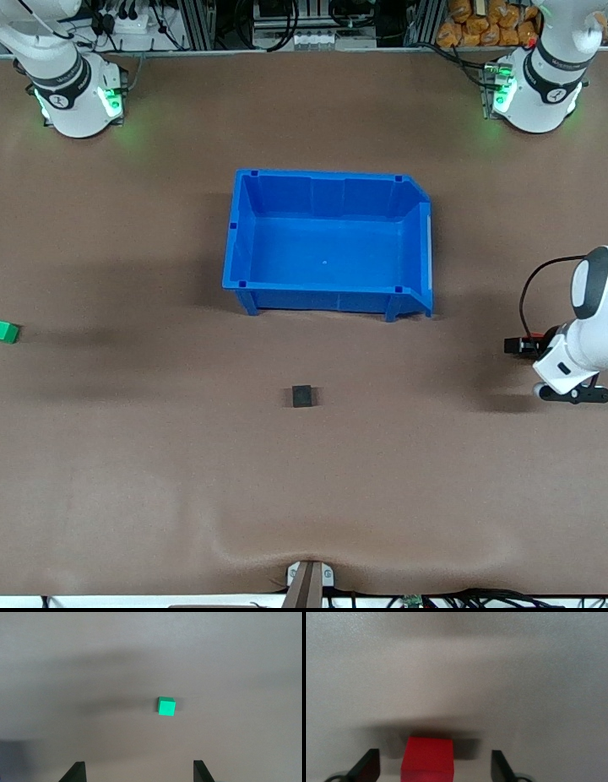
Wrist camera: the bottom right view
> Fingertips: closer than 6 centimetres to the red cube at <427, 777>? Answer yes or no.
yes
